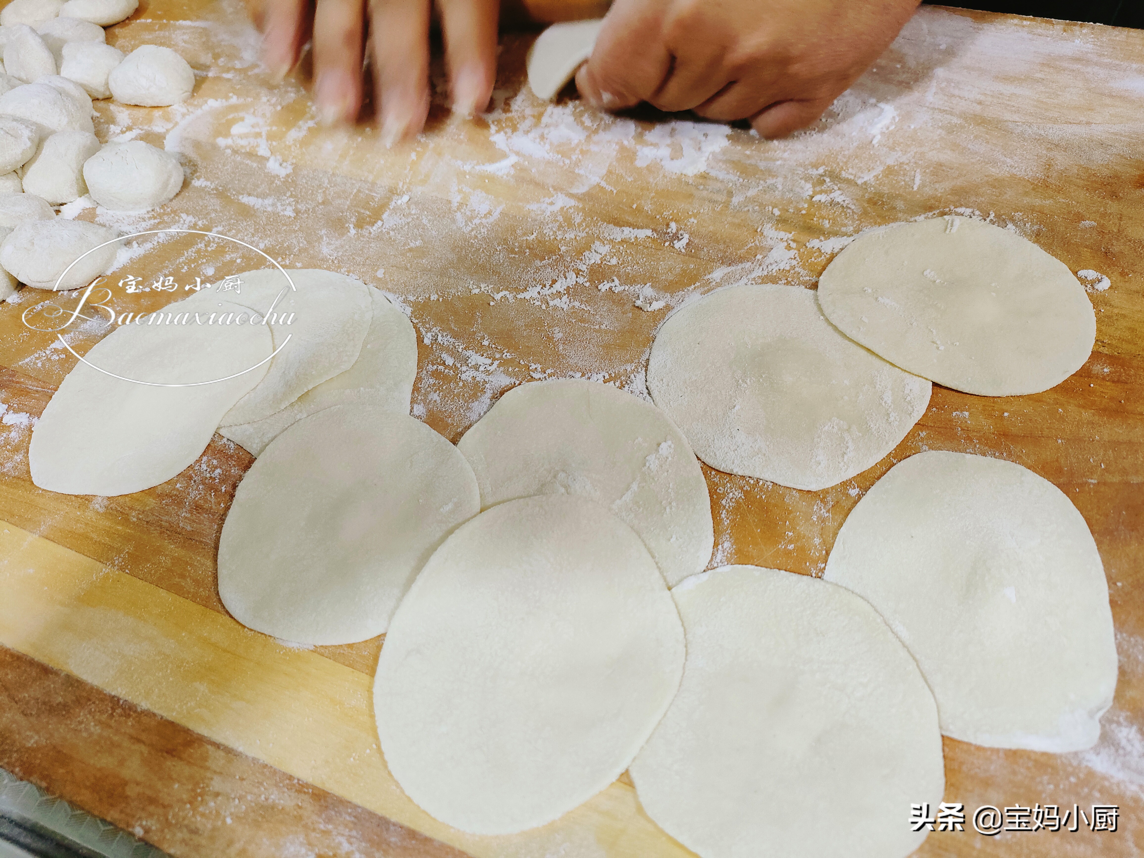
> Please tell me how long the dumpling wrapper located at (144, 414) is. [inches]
about 3.4in
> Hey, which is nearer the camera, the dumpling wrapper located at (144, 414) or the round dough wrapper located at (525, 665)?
the round dough wrapper
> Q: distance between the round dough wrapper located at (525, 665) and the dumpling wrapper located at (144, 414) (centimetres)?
about 14.2cm
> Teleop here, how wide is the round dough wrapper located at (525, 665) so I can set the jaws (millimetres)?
about 89mm
